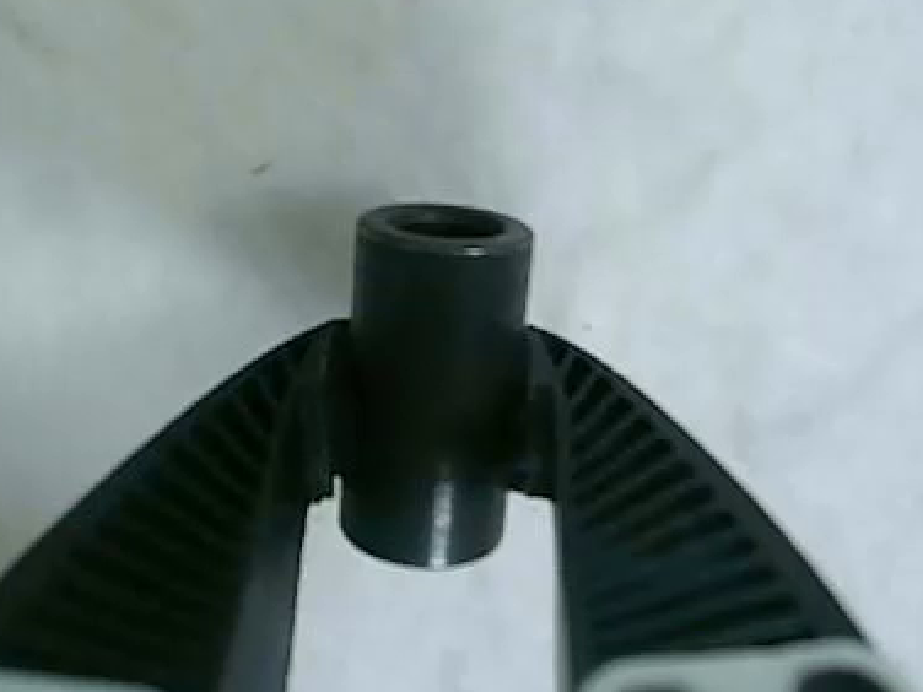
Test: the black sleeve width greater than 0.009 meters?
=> yes
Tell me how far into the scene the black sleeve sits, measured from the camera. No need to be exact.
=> Close to 0.12 meters.
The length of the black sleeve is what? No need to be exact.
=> Around 0.04 meters long.
